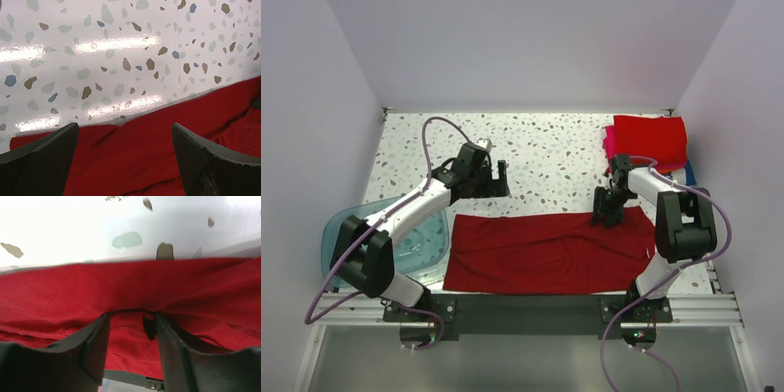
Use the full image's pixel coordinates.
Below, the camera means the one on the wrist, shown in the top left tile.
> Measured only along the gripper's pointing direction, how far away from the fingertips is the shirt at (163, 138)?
0.057 m
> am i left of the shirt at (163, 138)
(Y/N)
Y
